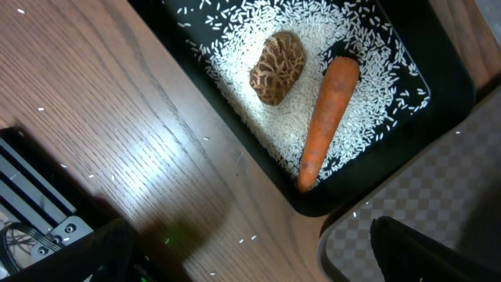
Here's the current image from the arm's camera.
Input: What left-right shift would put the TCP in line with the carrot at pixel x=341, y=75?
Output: right by 0.078 m
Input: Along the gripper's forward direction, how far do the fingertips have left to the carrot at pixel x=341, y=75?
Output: 0.153 m
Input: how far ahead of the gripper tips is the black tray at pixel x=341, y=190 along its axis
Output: 0.142 m
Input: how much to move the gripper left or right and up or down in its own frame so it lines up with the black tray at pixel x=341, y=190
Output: right by 0.092 m and down by 0.088 m
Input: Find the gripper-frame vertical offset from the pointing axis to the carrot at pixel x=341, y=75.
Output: up by 0.027 m
